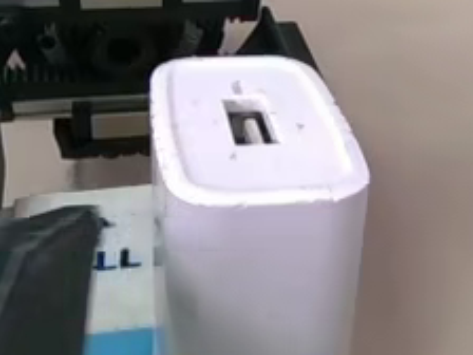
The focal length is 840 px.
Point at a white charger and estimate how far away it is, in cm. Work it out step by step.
Pixel: (258, 161)
Opposite edges: (157, 282), (358, 279)
Span in the image = √((358 − 157)² + (282 − 279)²) = 201 px
True span ≈ 2.4 cm
Depth = focal length × true span / span in the image = 840 × 2.4 / 201 = 10.0 cm
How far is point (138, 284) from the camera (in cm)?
15.0
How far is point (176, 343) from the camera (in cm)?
10.3
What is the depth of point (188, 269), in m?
0.097
